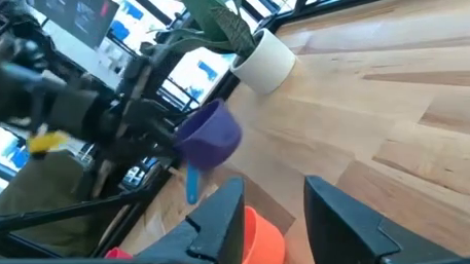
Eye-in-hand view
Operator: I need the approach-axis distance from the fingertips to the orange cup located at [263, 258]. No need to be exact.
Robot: 15 centimetres
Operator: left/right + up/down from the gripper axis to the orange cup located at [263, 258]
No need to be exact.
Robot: 1 centimetre to the right; 16 centimetres down
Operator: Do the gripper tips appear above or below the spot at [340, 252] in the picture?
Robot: above
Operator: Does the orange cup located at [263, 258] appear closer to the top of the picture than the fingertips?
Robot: no
